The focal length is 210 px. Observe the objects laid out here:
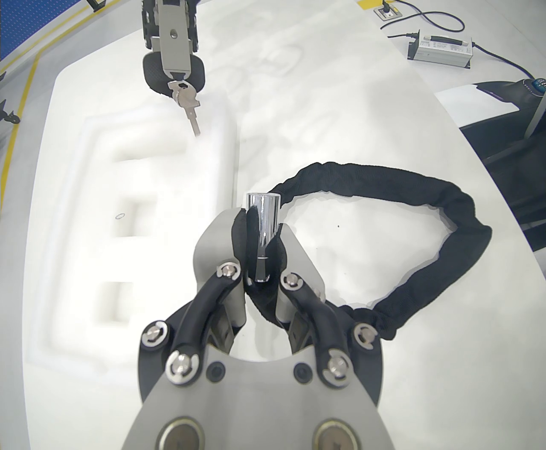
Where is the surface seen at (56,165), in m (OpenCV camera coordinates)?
(-0.330, -0.101, 0.307)

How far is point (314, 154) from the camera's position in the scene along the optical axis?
238 millimetres

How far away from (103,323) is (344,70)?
41.2cm

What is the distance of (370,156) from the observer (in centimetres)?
22.6

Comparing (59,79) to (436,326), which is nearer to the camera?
(436,326)

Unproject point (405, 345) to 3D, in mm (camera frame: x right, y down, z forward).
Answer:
(125, 102, 169)

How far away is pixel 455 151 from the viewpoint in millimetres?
211

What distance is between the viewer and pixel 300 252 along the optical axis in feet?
0.328

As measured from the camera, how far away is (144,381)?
0.059 m

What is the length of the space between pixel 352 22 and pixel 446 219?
1.072 ft

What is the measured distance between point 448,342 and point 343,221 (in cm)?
13.8

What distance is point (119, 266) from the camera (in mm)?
203

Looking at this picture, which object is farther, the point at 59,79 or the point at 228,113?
the point at 59,79

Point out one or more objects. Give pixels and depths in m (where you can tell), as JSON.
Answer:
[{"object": "black fabric-sleeved chain", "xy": [405, 181]}, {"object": "shiny chrome cylinder lock", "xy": [262, 230], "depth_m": 0.111}, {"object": "small silver metal key", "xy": [187, 106], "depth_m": 0.209}]

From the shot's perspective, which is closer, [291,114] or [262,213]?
[262,213]

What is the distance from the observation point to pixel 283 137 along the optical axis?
25.2 centimetres

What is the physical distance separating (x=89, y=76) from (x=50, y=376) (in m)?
0.503

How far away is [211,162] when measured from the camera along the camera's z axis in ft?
0.705
